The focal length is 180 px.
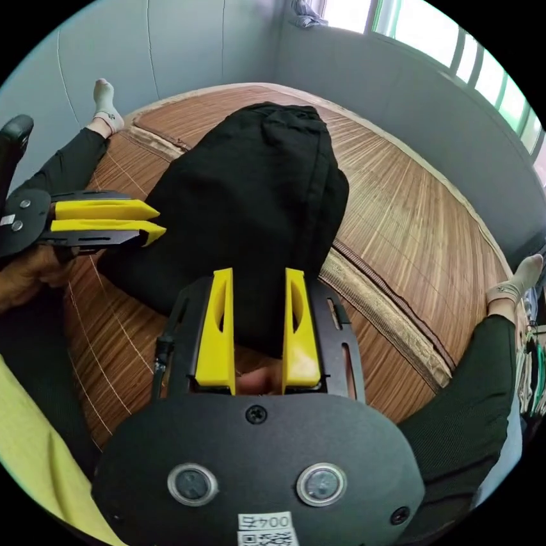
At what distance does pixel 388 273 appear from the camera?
23.3 centimetres

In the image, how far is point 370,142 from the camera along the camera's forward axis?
0.45m

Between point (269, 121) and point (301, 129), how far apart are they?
7.6 cm

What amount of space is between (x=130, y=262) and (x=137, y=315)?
0.06 metres

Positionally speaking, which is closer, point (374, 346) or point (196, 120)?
point (374, 346)

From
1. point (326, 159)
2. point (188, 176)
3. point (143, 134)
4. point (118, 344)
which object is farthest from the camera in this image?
point (143, 134)

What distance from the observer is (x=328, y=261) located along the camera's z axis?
222 mm

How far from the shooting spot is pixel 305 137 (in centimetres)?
30.5

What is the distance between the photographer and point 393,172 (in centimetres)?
38.1

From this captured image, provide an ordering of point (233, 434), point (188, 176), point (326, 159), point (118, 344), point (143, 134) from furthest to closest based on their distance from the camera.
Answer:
point (143, 134) → point (326, 159) → point (188, 176) → point (118, 344) → point (233, 434)

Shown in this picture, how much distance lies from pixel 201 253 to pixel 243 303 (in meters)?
0.07

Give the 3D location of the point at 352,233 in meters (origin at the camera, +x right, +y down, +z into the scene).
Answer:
(0.118, -0.058, 0.250)

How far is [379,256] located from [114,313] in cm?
36.7

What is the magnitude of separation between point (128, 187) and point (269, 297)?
318 millimetres

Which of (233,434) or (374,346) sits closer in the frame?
(233,434)

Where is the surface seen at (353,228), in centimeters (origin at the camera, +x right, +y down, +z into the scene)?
(12.4, -6.8, 25.6)

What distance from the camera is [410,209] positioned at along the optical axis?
320 mm

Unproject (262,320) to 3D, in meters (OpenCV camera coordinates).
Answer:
(-0.009, 0.042, 0.157)

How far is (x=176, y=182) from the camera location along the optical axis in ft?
0.69

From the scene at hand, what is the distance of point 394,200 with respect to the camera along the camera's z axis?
0.32 meters

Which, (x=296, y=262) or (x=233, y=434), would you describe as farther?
(x=296, y=262)

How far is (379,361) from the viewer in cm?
17.8

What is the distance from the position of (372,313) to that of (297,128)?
39.1 cm
